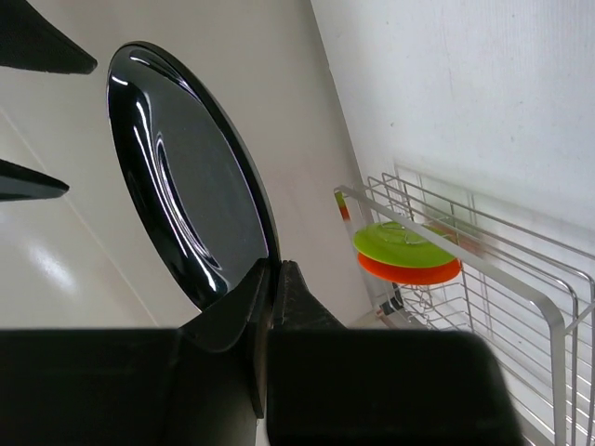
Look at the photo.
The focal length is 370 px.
the green plate located at [400, 243] to the spot at [407, 133] dist: 168 mm.
the black plate located at [187, 177] to the spot at [446, 268] dist: 417 mm.
the spot at [321, 124] to the spot at [265, 76] dist: 146 mm.
the spot at [166, 32] to the spot at [531, 28] dist: 519 mm.
